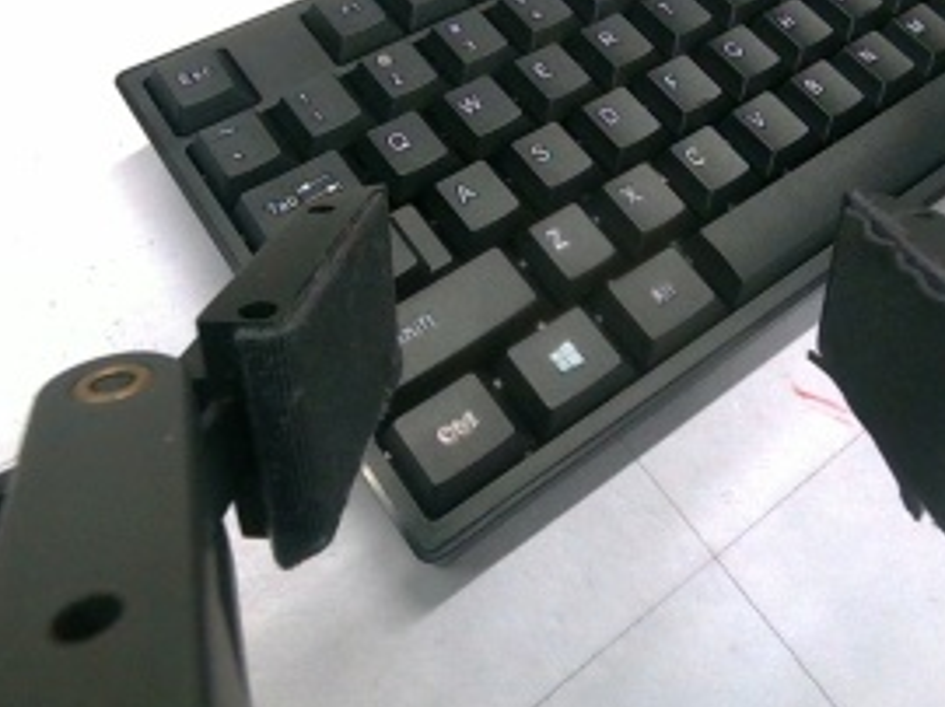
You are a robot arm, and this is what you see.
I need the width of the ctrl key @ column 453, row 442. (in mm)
20 mm
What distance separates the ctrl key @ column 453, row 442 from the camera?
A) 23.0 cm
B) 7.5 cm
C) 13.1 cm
C)
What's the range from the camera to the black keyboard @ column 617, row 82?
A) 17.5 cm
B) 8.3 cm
A)
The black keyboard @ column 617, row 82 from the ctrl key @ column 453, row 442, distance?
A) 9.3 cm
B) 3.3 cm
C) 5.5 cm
A)
